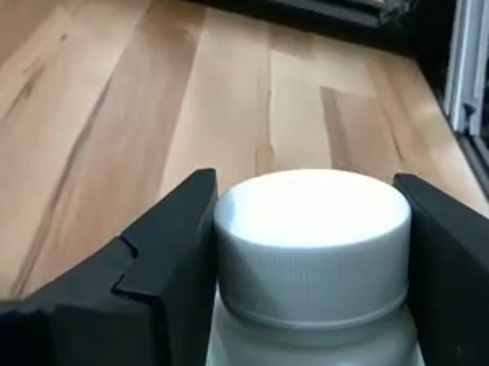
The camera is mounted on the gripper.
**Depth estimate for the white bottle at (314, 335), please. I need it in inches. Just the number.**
3.2

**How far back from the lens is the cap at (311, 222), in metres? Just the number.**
0.087

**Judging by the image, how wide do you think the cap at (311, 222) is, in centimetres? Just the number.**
3.2

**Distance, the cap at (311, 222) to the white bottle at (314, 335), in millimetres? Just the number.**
18

